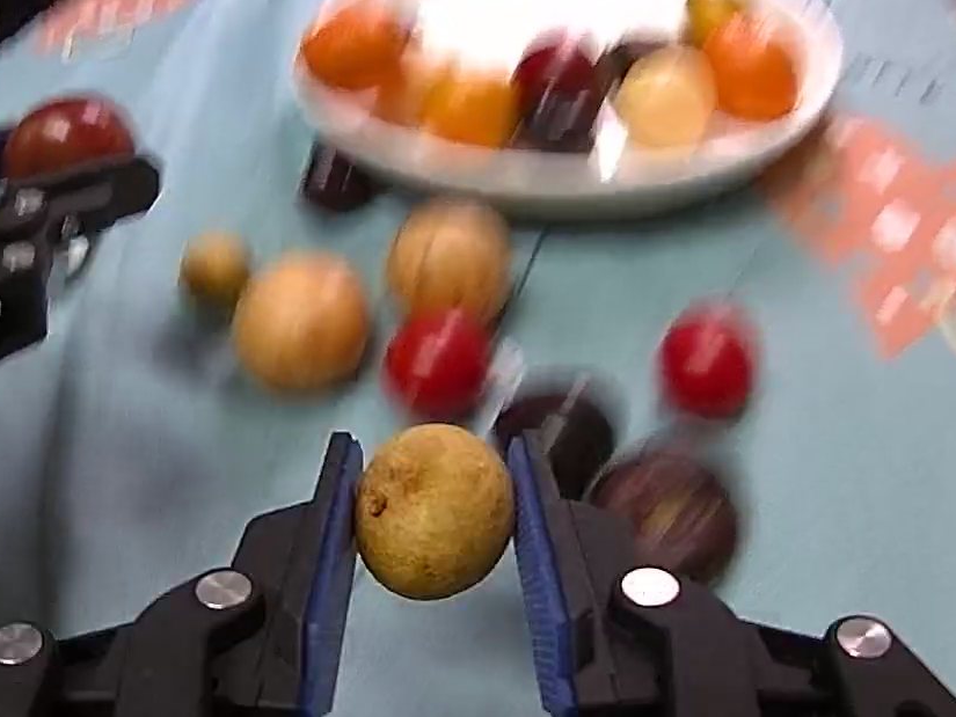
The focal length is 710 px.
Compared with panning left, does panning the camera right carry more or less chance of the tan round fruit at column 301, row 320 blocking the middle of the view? Less.
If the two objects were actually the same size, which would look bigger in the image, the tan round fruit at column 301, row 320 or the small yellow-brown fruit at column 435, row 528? The small yellow-brown fruit.
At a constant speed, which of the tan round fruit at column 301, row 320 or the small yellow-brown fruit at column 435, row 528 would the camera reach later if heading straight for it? The tan round fruit.
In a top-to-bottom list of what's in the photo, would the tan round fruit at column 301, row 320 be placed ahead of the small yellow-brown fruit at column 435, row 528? Yes.
